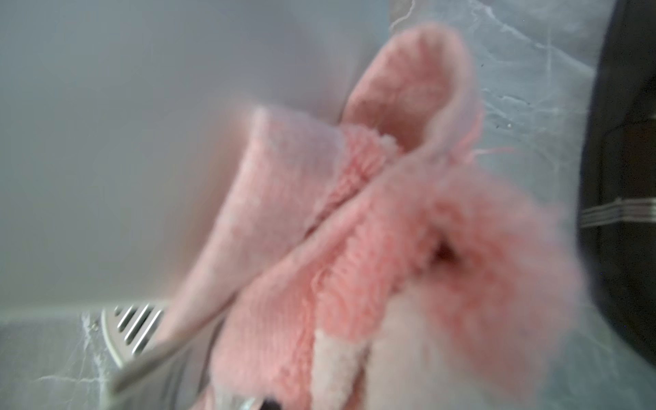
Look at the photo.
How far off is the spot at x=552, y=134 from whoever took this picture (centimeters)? 11.8
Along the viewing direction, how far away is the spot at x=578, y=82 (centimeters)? 12.2
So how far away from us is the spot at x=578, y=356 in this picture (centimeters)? 9.5
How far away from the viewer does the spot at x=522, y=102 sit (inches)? 5.0
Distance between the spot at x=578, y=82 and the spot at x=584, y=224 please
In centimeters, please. 7.4
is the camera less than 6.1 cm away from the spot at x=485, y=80 No
